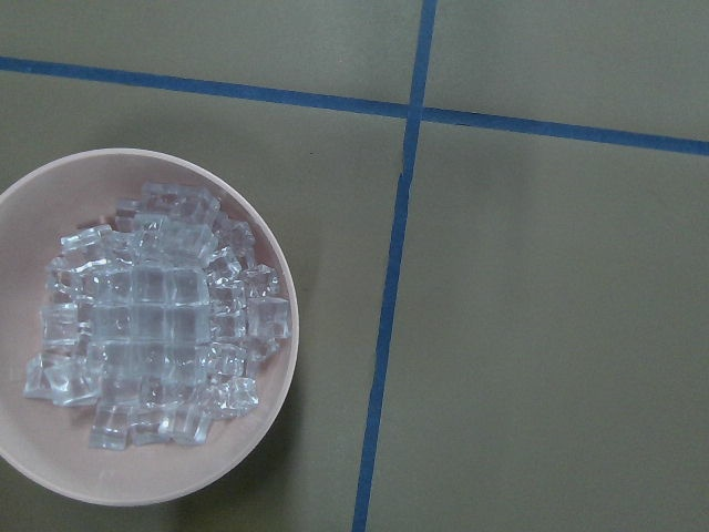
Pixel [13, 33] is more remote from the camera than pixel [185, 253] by 6 centimeters.
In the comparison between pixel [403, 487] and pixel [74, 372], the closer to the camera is pixel [74, 372].
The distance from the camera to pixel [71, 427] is 33 centimeters.
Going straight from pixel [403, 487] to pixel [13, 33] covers 45 centimeters.
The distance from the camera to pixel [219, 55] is 38 centimeters.
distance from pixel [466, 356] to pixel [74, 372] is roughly 27 centimeters
